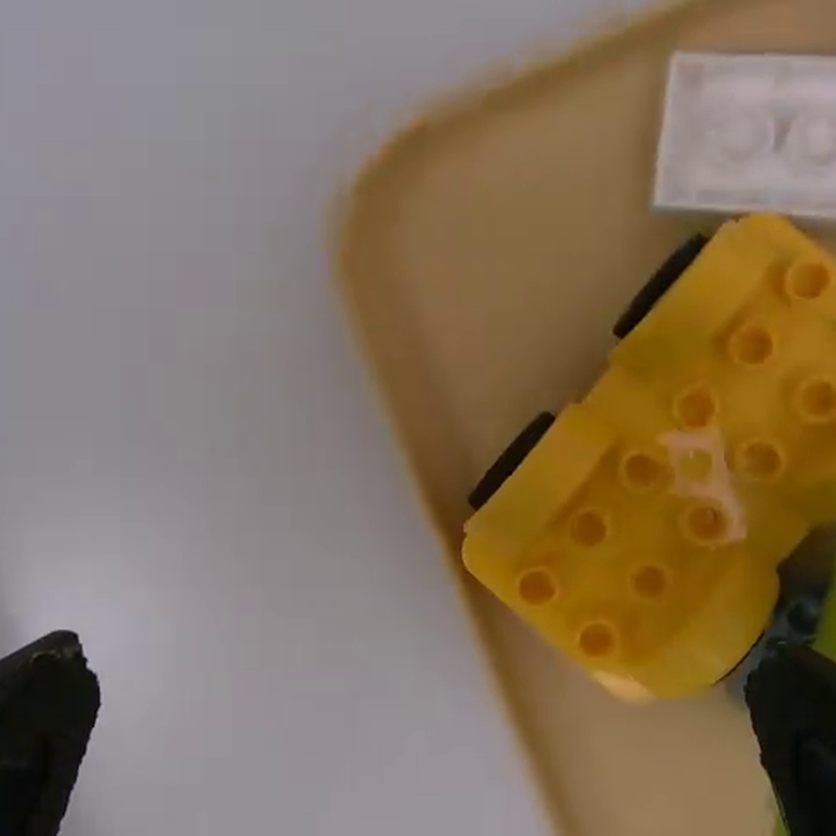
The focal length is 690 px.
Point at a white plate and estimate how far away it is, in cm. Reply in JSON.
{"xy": [803, 137], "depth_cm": 14.5}
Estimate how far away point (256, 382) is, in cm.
17.7
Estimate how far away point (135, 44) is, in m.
0.179
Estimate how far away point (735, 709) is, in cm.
16.1
